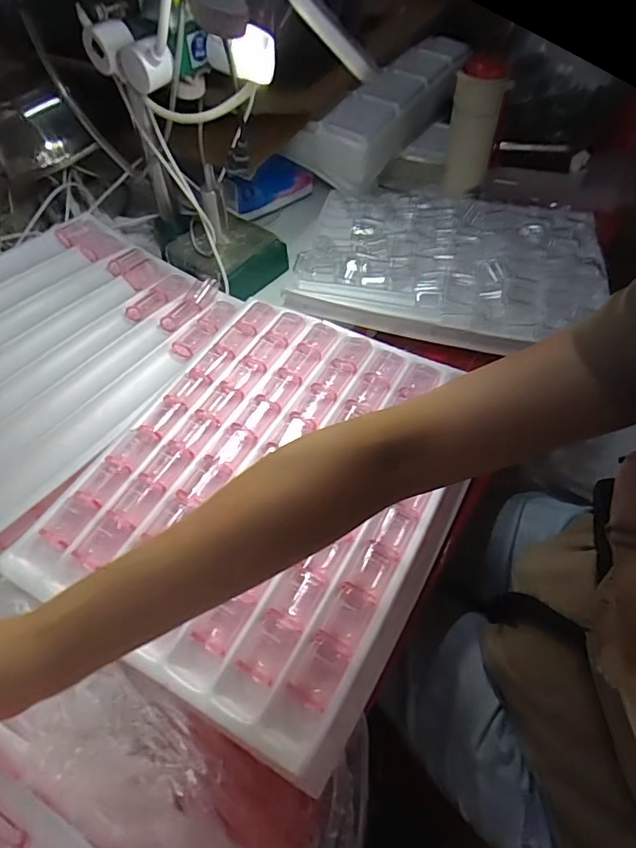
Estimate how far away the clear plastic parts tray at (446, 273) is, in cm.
67.7
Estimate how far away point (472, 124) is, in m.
0.688
